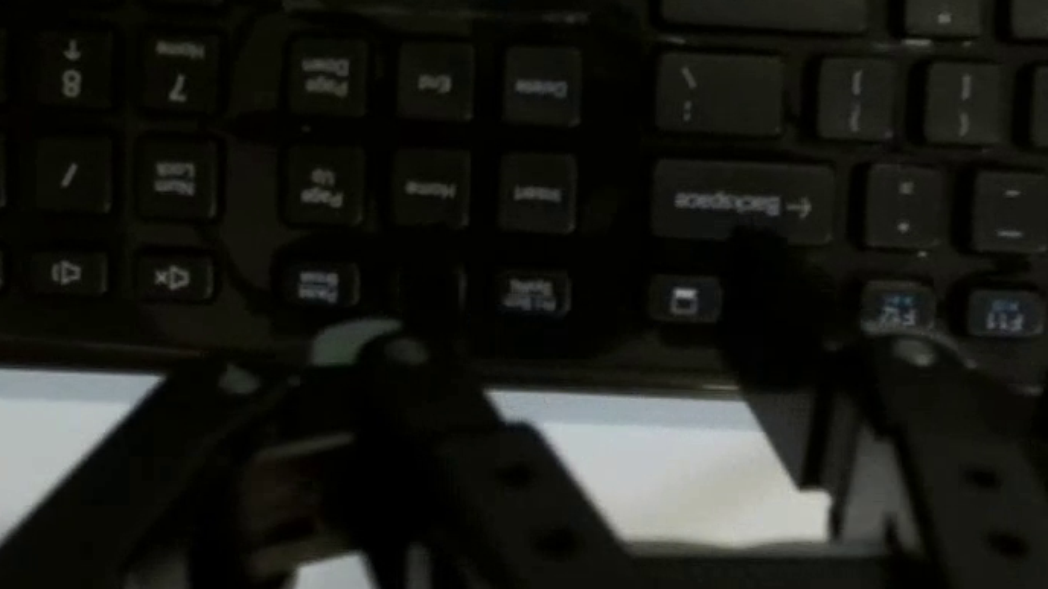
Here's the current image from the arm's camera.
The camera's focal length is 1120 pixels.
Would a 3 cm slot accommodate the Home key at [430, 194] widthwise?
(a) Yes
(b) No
a
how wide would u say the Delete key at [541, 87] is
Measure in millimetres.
13 mm
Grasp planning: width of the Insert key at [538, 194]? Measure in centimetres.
1.4 cm
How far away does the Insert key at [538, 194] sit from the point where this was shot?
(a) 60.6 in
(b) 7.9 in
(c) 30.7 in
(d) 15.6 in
b
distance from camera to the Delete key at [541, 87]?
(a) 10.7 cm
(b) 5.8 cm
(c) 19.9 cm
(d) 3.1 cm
c
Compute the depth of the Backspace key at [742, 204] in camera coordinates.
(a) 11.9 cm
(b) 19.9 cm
b
